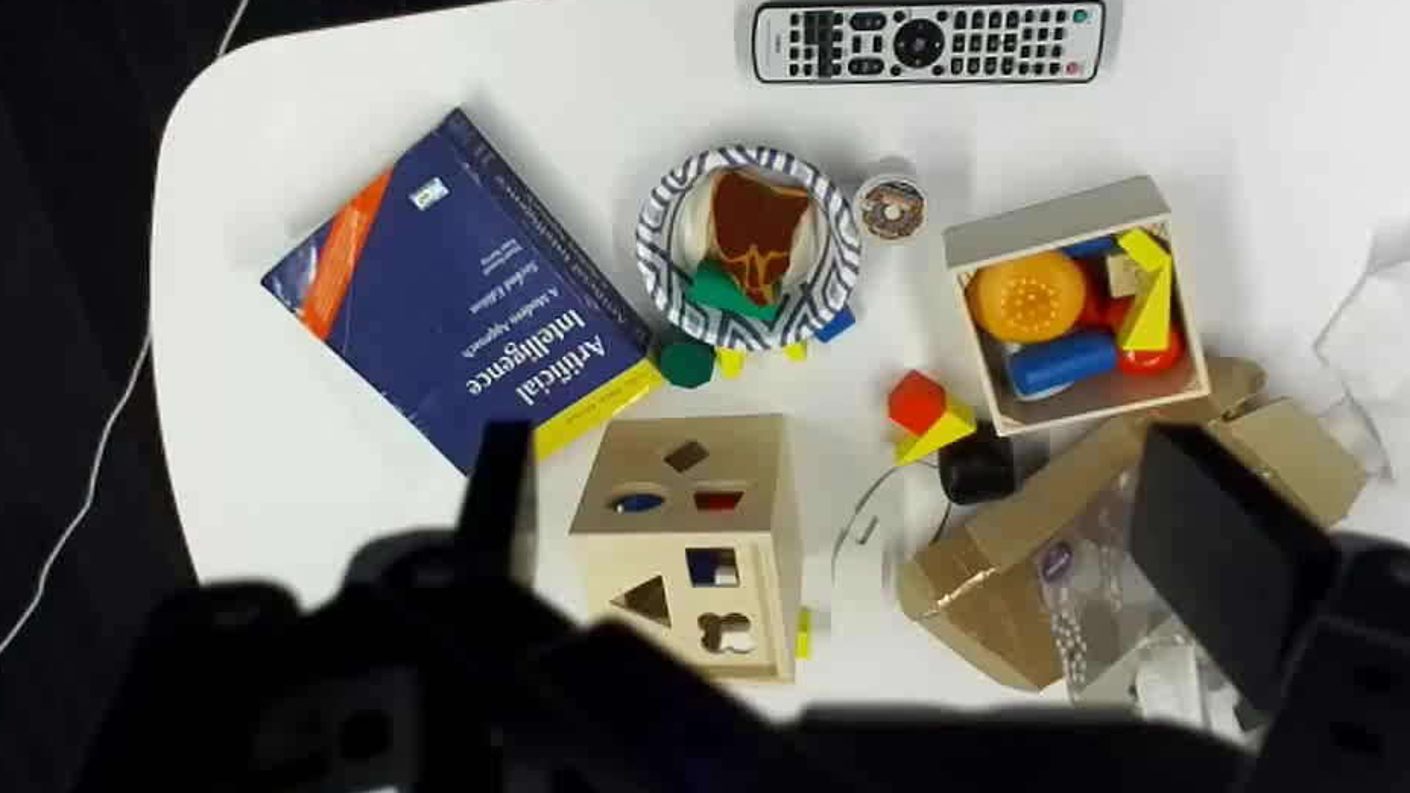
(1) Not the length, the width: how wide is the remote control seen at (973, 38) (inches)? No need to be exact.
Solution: About 2 in.
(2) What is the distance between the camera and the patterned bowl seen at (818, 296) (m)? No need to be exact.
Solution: About 0.76 m.
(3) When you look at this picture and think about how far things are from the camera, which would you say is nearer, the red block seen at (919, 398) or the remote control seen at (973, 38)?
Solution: The remote control.
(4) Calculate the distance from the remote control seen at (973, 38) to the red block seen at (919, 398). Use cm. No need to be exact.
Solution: About 25 cm.
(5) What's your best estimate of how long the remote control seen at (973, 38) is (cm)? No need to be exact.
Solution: About 21 cm.
